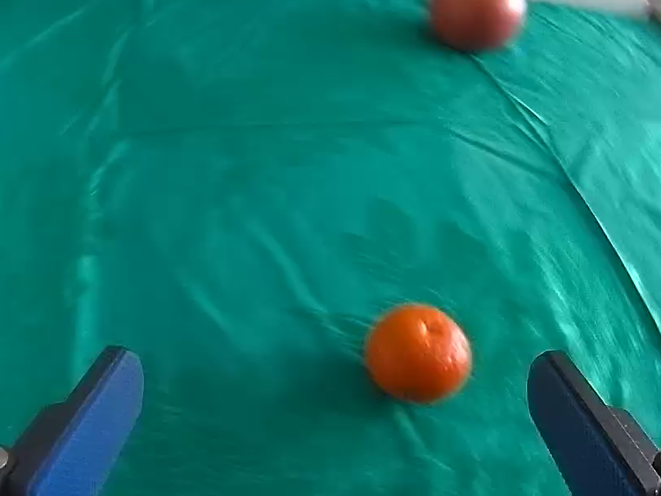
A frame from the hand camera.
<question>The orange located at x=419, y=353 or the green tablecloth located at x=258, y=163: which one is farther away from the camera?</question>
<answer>the green tablecloth</answer>
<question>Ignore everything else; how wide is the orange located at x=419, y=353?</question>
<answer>about 3.5 cm</answer>
